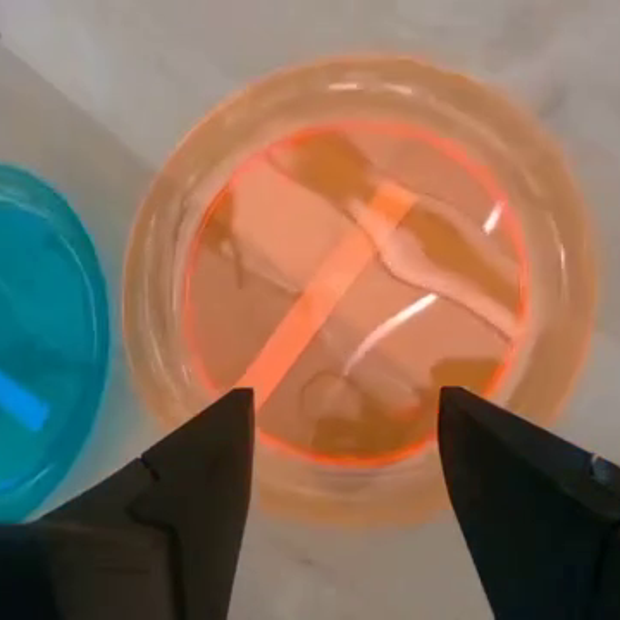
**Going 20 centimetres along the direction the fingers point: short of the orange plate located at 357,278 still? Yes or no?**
No

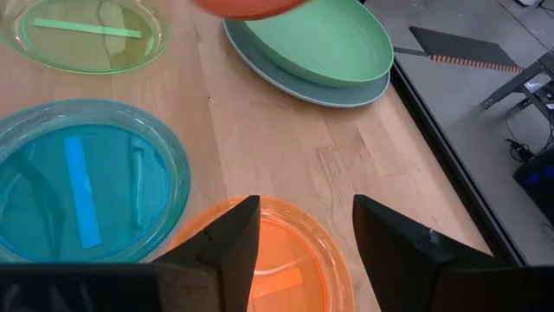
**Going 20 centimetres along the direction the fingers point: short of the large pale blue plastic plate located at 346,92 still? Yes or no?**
Yes

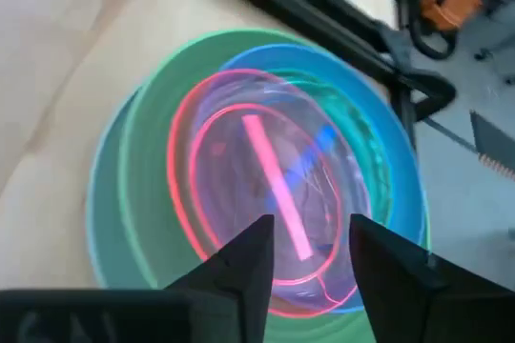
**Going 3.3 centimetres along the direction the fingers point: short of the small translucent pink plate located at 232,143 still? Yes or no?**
Yes

